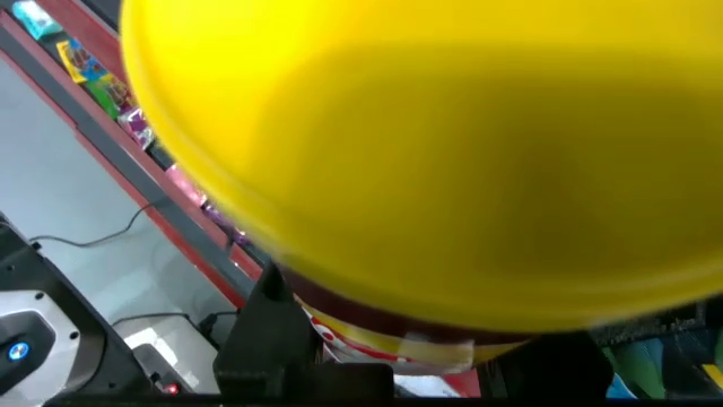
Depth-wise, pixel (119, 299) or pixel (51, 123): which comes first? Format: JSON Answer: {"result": "pixel (119, 299)"}
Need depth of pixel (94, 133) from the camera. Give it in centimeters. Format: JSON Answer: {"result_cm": 119.5}
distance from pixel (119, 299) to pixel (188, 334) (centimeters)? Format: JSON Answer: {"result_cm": 22.6}
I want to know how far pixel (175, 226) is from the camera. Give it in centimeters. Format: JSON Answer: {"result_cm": 107.8}
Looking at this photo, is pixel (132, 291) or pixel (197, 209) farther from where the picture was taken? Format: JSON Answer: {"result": "pixel (132, 291)"}
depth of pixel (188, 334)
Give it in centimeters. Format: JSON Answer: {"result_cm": 99.8}
